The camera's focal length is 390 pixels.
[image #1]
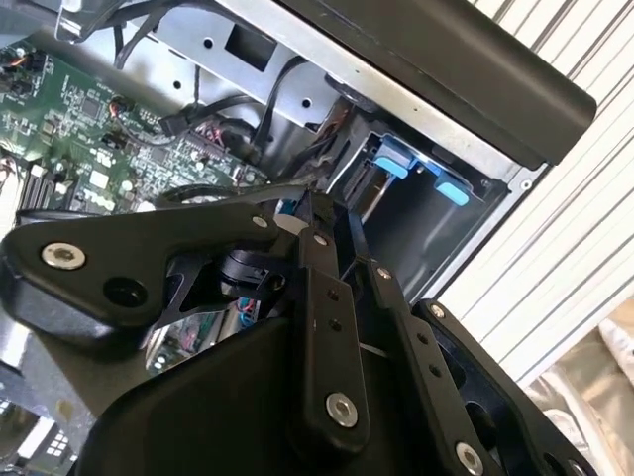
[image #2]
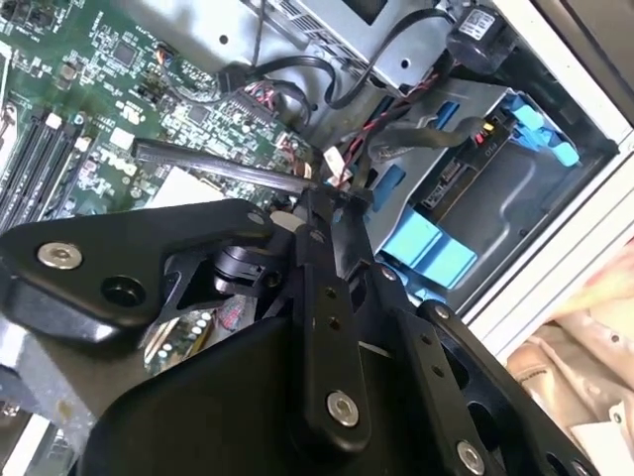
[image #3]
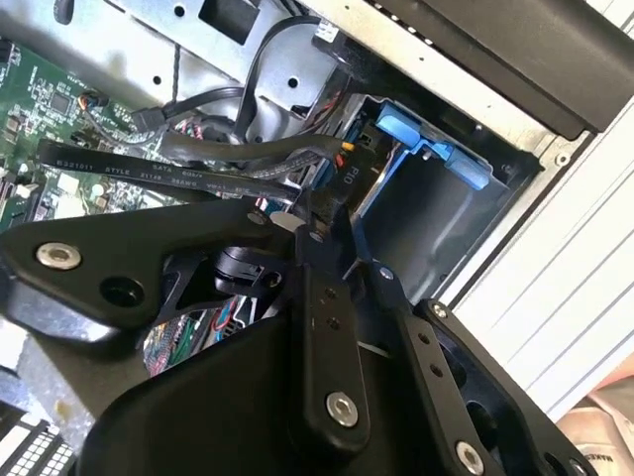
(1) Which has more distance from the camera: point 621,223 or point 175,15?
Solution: point 621,223
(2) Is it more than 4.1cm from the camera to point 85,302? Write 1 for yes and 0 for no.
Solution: 1
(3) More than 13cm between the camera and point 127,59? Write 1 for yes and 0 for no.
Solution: 1
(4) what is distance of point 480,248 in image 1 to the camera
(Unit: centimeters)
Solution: 18.7
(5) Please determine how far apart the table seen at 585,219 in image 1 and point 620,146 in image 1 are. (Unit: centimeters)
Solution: 7.0
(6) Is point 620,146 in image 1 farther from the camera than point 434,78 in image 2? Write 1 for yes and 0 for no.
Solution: 1
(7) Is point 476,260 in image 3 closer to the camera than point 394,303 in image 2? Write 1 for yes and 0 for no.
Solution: 0
